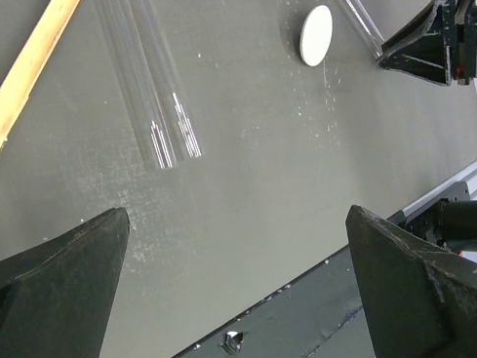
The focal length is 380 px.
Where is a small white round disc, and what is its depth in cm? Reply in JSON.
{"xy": [316, 37], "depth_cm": 34.5}
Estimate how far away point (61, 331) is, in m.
0.095
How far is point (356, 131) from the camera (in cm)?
39.8
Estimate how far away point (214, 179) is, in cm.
27.8
